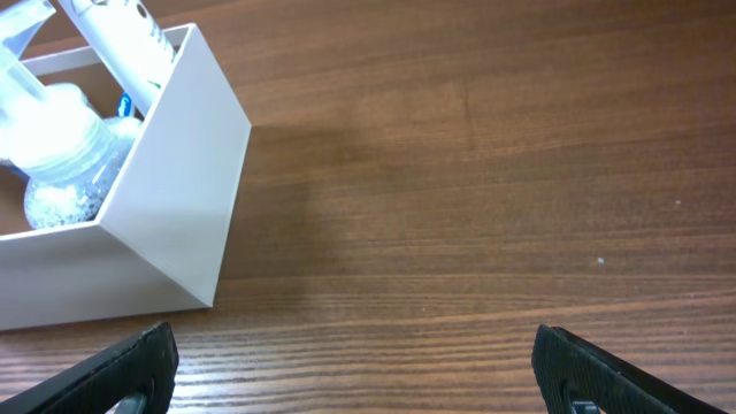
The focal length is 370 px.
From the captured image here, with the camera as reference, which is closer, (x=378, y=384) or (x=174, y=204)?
(x=378, y=384)

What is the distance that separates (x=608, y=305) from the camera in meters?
0.204

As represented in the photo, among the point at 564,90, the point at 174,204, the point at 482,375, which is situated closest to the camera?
the point at 482,375

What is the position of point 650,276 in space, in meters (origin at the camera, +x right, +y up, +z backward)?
(0.162, -0.040, -0.209)

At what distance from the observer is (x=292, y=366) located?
0.217 meters

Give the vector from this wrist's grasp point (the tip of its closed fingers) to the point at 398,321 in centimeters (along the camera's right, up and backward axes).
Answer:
(2.0, -3.4, -12.6)

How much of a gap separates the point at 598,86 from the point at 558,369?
0.986ft

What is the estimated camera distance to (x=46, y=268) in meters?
0.198

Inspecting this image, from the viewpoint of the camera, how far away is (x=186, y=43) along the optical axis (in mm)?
263

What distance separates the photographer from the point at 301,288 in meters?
0.246

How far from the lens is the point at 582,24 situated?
1.188 feet

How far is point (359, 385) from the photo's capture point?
203 mm

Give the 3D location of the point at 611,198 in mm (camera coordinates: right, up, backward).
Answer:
(162, 5, -242)

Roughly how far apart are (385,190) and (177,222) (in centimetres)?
14.3

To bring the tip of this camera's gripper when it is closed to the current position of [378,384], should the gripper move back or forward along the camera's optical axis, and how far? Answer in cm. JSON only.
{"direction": "forward", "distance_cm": 10.7}

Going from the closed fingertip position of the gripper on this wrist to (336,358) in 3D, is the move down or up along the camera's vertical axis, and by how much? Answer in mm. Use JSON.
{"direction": "down", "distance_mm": 53}

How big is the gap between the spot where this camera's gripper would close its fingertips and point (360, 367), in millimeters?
127

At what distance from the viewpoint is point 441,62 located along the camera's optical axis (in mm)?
367

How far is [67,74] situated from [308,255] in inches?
10.14

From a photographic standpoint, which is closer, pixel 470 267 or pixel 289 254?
pixel 470 267

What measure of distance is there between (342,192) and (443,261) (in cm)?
9.6

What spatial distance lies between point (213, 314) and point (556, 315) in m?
0.211

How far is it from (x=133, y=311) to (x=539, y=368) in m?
0.254

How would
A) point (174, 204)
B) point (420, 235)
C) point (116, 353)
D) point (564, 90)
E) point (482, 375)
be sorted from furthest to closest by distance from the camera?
1. point (564, 90)
2. point (420, 235)
3. point (174, 204)
4. point (482, 375)
5. point (116, 353)

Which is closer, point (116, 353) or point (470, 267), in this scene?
point (116, 353)

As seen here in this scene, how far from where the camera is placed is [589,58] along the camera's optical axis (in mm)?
330

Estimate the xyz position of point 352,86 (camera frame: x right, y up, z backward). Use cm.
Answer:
(-1.2, 11.8, -37.0)
